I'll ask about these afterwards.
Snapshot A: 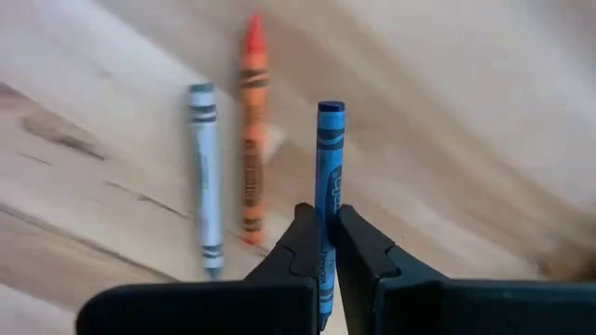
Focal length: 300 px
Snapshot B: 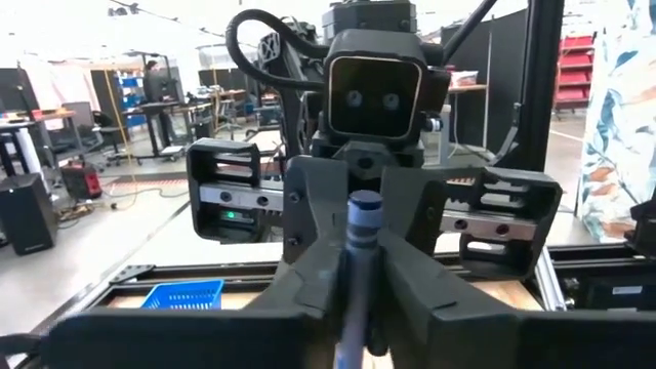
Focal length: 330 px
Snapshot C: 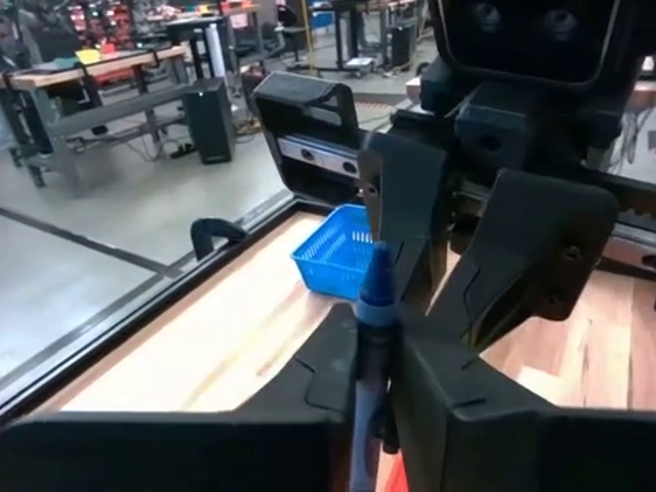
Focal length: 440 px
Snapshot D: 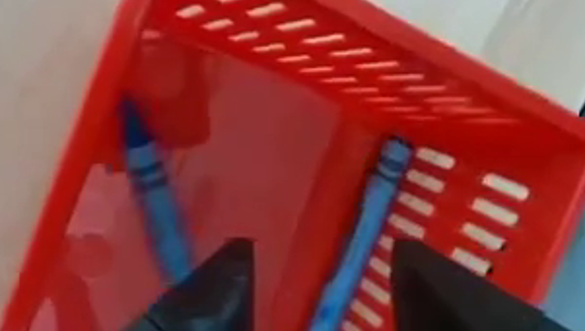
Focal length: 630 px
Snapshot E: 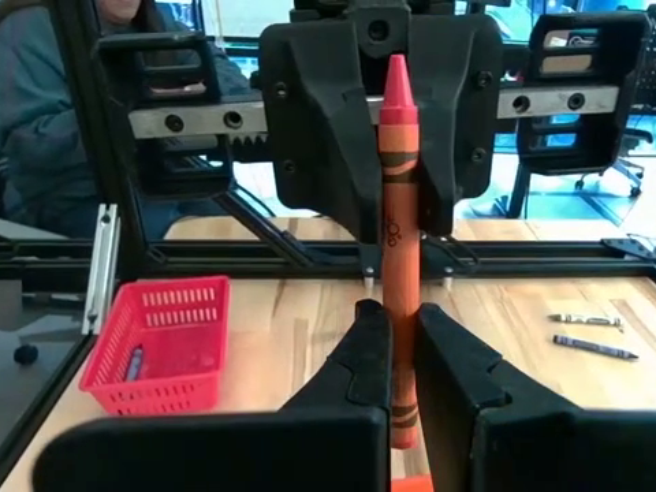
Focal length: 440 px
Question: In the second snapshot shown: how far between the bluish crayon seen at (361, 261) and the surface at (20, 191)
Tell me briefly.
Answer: Around 362.0 centimetres.

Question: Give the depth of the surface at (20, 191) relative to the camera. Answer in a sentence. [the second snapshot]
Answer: It's roughly 267.4 centimetres from the lens.

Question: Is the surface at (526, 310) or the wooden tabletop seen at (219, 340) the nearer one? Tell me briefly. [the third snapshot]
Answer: Looks like the surface at (526, 310).

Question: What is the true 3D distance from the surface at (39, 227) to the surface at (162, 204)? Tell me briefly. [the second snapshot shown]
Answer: approx 108.5 centimetres

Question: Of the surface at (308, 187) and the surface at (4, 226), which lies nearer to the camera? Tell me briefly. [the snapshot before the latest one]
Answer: The surface at (4, 226), it seems.

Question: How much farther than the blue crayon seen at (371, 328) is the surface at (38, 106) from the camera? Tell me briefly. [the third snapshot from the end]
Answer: Just about 286.3 centimetres.

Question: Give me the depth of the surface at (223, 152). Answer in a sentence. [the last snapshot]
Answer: It's about 17.1 centimetres away.

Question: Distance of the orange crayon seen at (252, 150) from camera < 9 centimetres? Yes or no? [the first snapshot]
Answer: No

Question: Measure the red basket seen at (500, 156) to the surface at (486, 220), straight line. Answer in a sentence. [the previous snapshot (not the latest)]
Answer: My estimate is 1.7 centimetres.

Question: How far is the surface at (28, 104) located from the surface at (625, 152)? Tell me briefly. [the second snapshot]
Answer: Roughly 520.5 centimetres.

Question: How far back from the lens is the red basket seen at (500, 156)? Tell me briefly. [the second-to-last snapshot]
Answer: Roughly 16.2 centimetres.

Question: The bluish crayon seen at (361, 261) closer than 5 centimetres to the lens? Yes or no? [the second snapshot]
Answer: No

